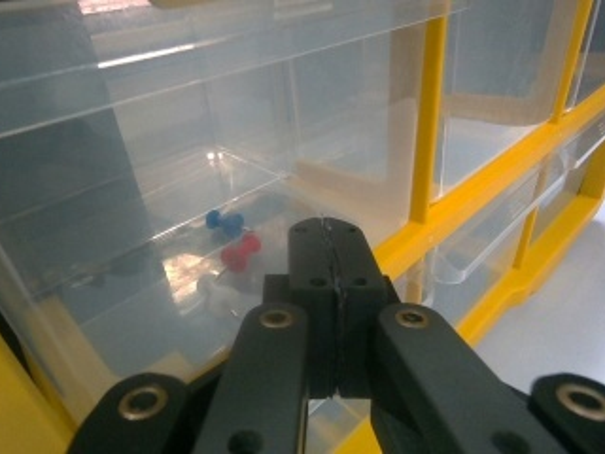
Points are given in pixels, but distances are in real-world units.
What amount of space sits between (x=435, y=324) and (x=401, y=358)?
1.3cm

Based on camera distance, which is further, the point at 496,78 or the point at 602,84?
the point at 602,84

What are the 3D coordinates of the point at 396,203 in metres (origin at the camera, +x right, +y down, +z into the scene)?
(0.028, -0.007, 0.125)

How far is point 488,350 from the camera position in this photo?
24.0cm

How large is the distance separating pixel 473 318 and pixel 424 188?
0.134 metres

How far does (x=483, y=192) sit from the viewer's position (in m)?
0.165

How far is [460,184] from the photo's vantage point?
6.43 inches

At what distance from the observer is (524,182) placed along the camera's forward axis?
0.631ft

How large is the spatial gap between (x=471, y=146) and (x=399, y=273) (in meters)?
0.076

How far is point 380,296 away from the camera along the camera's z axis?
8.3 cm

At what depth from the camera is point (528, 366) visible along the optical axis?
0.230m

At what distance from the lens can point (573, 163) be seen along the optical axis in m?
0.224

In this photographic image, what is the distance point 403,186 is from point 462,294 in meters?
0.124

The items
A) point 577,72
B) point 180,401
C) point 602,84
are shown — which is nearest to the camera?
point 180,401

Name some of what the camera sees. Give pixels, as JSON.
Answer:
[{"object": "clear drawer", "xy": [163, 190]}]

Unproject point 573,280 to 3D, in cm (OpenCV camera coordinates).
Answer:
(18.3, 3.6, 28.5)

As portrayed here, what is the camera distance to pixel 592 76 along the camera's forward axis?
0.236m

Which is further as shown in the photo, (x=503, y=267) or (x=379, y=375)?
(x=503, y=267)
